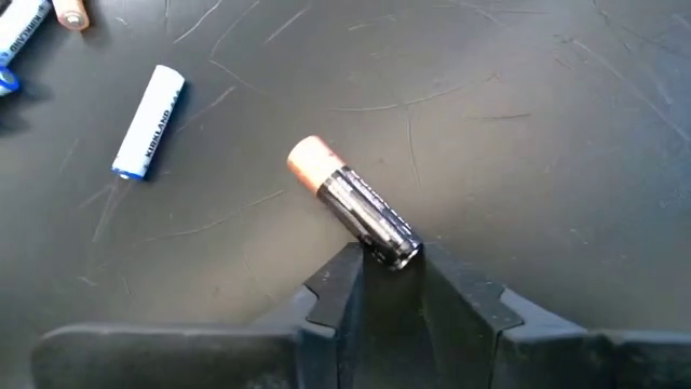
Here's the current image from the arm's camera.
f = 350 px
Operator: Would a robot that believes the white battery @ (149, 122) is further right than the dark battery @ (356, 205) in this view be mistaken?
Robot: yes
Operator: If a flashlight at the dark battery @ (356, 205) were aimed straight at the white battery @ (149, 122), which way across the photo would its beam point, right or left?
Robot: left
